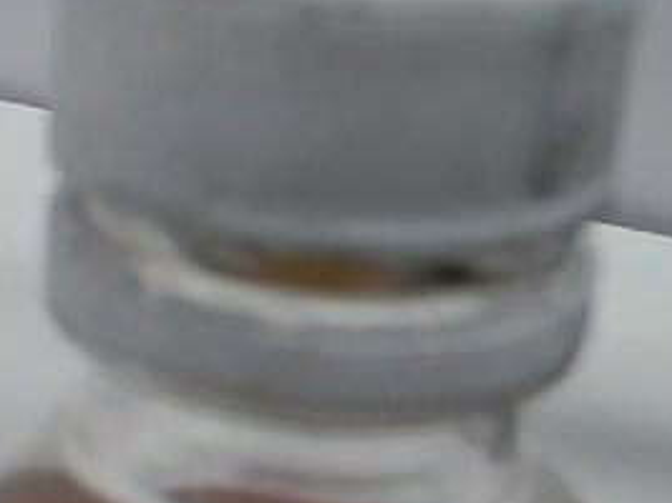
What's the z-distance of the spot at (x=617, y=378) from the camera? Report lengths in centimetres. A rough figure will do.
=> I'd estimate 39 centimetres.
the depth at the spot at (x=6, y=101)? Report lengths in centimetres. A rough figure will do.
=> Roughly 59 centimetres from the viewpoint.
The spot at (x=625, y=355) is how far from the camera? Report lengths in centimetres. A rough figure will do.
=> Approximately 40 centimetres.
